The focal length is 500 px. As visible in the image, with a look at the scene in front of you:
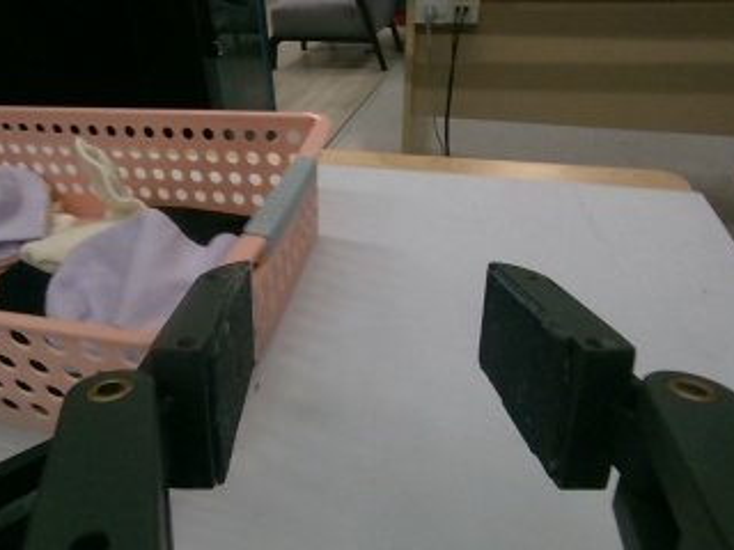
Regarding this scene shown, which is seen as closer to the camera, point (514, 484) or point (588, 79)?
point (514, 484)

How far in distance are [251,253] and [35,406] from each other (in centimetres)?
12.0

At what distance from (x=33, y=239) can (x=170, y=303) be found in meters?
0.16

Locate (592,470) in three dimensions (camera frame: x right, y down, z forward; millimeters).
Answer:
(34, 29, 77)

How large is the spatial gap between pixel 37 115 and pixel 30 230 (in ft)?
0.29

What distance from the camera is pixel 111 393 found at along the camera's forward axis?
6.5 cm

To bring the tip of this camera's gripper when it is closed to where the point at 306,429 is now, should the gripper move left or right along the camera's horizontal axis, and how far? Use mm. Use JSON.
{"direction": "left", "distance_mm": 28}

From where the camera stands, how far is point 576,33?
134.8 cm

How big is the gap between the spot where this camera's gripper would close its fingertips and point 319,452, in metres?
0.12

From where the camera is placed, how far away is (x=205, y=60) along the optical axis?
4.851ft

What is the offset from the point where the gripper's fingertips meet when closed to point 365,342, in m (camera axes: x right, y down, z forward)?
(-0.001, 0.030, 0.155)

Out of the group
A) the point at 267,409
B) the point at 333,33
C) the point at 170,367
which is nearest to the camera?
the point at 170,367

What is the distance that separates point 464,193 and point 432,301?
14.0 centimetres

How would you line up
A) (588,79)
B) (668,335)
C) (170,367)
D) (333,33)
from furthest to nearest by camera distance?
(333,33), (588,79), (668,335), (170,367)

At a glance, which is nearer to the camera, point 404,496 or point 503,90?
point 404,496

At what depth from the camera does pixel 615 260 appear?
1.067 ft

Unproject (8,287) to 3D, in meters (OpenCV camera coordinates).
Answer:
(-0.208, 0.007, 0.273)

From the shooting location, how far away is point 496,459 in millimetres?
211

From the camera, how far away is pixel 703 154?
6.908ft

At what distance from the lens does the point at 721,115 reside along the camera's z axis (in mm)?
1406

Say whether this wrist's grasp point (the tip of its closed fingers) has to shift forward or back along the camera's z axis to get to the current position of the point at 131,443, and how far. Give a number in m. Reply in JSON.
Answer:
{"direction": "back", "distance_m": 0.058}

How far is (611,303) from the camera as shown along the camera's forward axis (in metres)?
0.29

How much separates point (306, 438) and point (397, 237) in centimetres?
17.3

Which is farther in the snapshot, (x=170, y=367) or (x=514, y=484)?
(x=514, y=484)

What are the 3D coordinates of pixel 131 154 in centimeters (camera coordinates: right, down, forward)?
(-16.8, -8.6, 34.3)

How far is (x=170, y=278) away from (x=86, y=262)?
0.06m

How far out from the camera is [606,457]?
0.249ft
